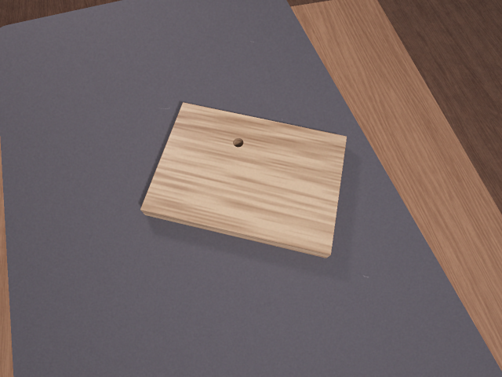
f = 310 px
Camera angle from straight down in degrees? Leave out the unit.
23
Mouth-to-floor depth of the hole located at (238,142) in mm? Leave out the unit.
13
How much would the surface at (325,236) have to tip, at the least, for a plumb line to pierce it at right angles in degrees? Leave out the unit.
0
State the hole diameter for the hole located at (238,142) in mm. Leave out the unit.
10
